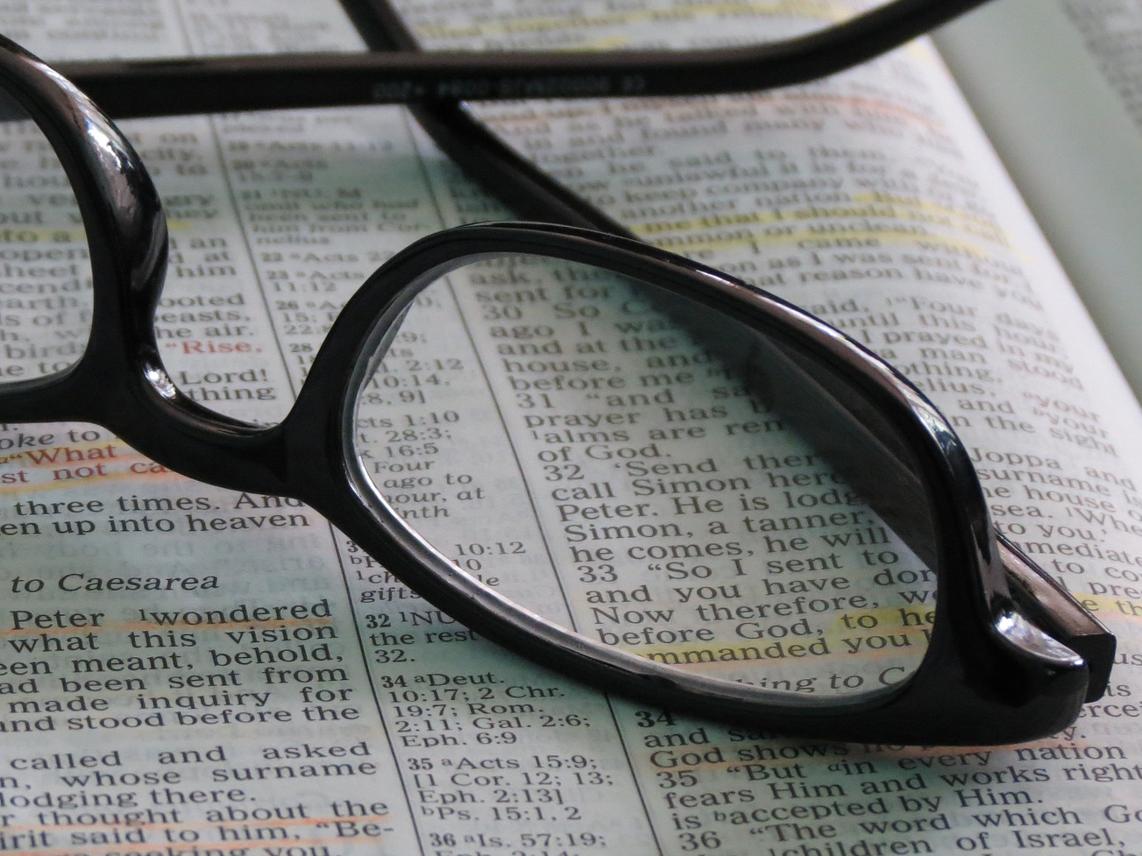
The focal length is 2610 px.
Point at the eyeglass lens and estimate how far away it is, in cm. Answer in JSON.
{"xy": [649, 478], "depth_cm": 20.8}
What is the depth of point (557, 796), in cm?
18.6
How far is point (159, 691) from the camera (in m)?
0.190
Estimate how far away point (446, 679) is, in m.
0.194
